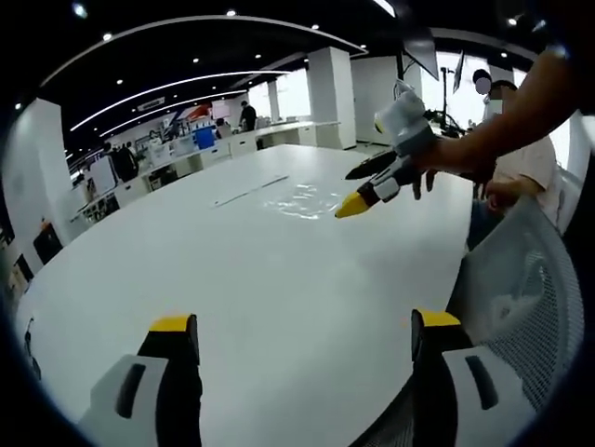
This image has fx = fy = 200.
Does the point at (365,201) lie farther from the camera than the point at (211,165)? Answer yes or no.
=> no
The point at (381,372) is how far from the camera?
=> roughly 0.15 m
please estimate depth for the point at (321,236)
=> roughly 0.37 m
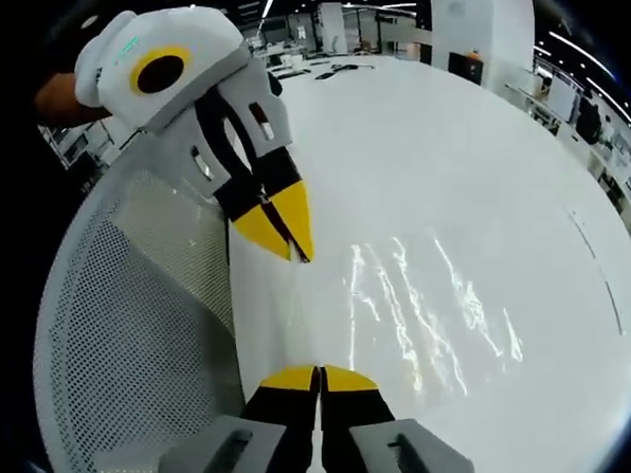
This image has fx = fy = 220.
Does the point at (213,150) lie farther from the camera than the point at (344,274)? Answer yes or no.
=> no
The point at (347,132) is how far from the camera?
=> roughly 0.37 m
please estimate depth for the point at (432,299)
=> roughly 0.18 m
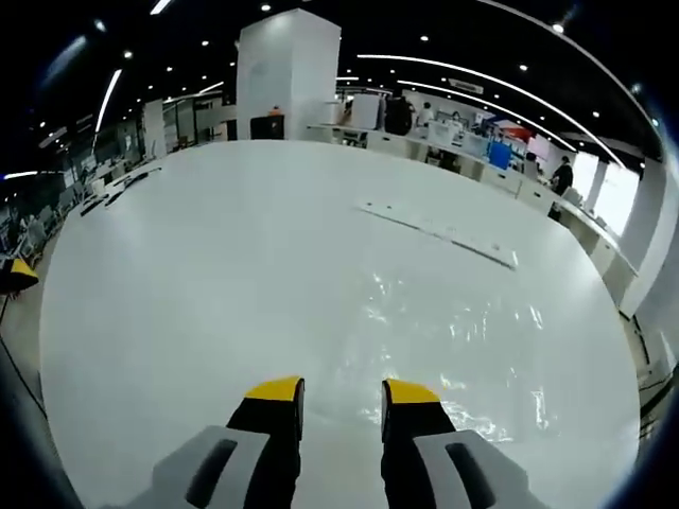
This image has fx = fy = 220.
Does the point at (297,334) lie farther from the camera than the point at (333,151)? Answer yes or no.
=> no
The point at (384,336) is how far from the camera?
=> roughly 0.19 m
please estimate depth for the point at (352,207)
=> roughly 0.39 m
